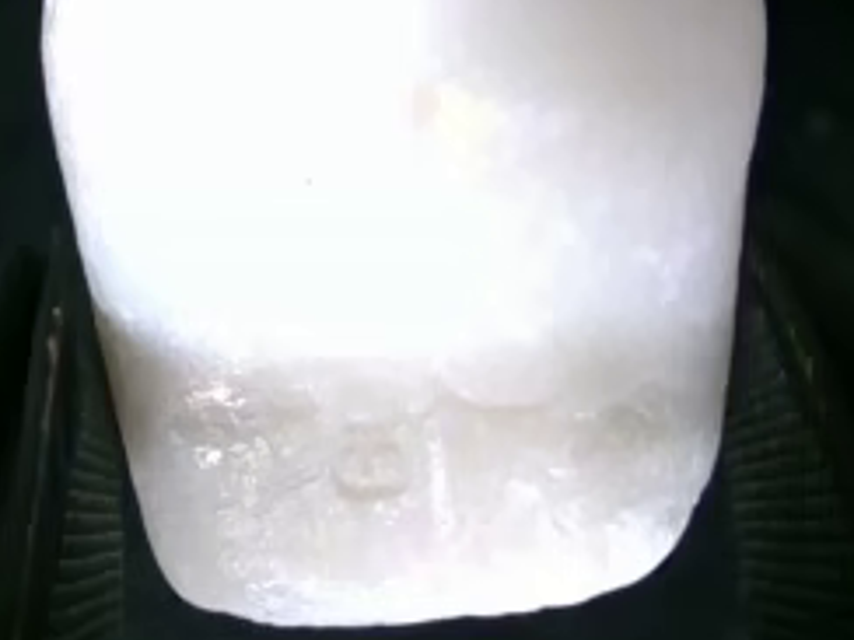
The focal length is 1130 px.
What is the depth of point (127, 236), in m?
0.103
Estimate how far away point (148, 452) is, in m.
0.115
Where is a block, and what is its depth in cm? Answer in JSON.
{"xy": [400, 204], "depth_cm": 9.9}
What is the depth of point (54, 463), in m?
0.093
